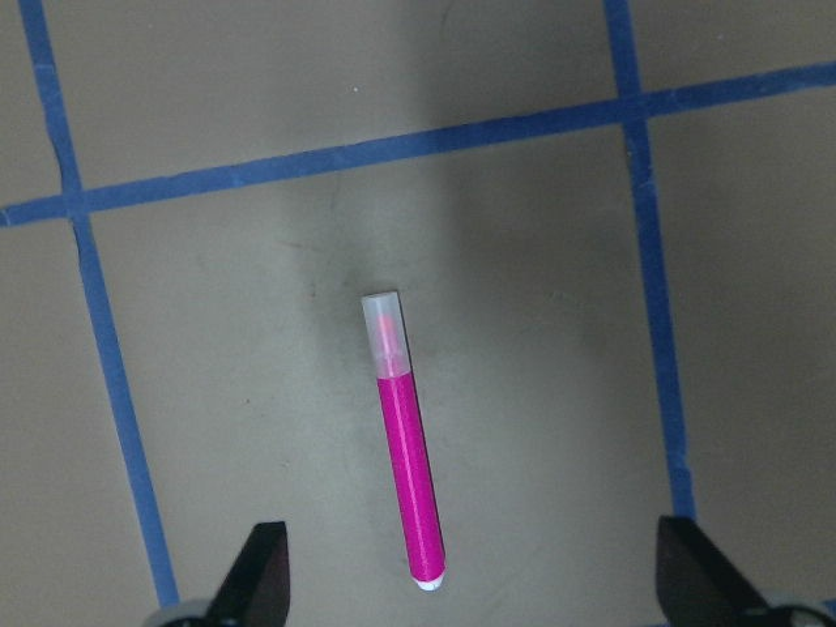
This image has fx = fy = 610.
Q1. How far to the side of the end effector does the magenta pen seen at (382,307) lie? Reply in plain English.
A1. It comes to 30 mm left.

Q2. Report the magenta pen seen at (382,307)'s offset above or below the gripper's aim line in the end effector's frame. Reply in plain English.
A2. Nudge it 50 mm up.

